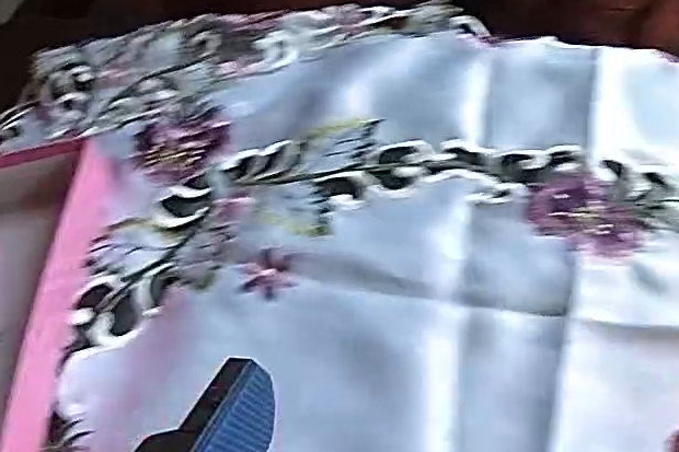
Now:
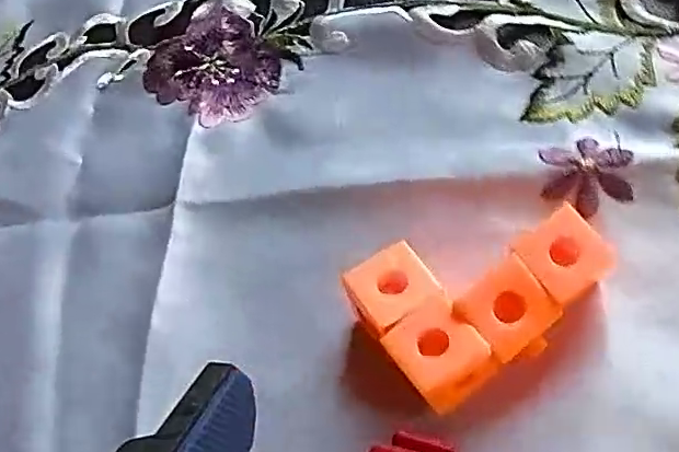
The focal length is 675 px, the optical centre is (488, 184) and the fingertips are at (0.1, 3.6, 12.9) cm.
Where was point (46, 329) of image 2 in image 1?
[439, 391]
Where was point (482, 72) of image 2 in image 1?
out of view
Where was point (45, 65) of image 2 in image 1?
[406, 165]
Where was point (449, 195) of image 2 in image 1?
out of view
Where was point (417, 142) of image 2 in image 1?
out of view
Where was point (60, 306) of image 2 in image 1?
[453, 375]
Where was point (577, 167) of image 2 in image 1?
out of view
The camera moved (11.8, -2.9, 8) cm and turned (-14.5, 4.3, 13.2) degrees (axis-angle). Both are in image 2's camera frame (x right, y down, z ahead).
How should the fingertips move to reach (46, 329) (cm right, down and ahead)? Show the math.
In image 1: (439, 391)
Lens distortion: too large to triangulate
Depth: about 18.2 cm
Right of the camera: about -14.4 cm
Down from the camera: about 4.7 cm
Offset = (right, down, depth) - fingertips = (-14.4, 4.7, 18.2) - (0.1, 3.6, 12.9) = (-14.5, 1.1, 5.3) cm
Would the fingertips close on that exact spot? no
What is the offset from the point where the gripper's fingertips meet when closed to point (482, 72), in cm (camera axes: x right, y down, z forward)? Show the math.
In image 1: out of view, so can't triangulate
Depth: about 22.2 cm
Right of the camera = (x - centre x) * depth / focal length = (482 - 488) * 22.2 / 675 = -0.2 cm
Down from the camera = (y - centre y) * depth / focal length = (72 - 184) * 22.2 / 675 = -3.7 cm
Offset = (right, down, depth) - fingertips = (-0.2, -3.7, 22.2) - (0.1, 3.6, 12.9) = (-0.3, -7.3, 9.3) cm
Would the fingertips close on that exact spot? no
